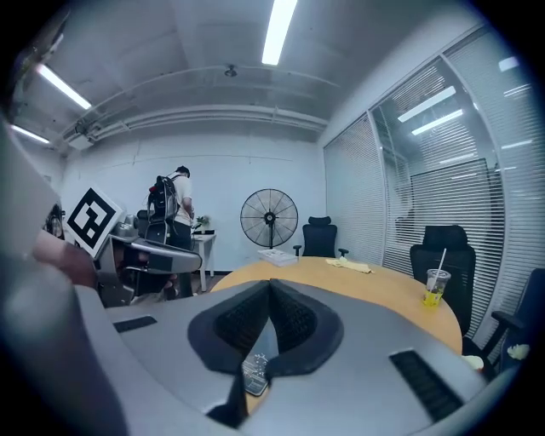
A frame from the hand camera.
Query: Let me know the depth of the spot at pixel column 294, row 117. Use meters.
Result: I'd say 1.84 m.
Query: Please report the distance between the lens and the spot at pixel column 345, row 186. Use meters.
Result: Around 1.66 m.
Query: Could you tell me how far apart the spot at pixel column 367, row 193 and the spot at pixel column 215, row 168 really are? Use meters.
Result: Close to 2.30 m.
Query: What's the camera's distance to the spot at pixel column 215, row 168? Use meters.
Result: Roughly 2.06 m.
Query: I'd like the distance from the camera to the spot at pixel column 301, row 107. Use meters.
Result: Close to 2.17 m.
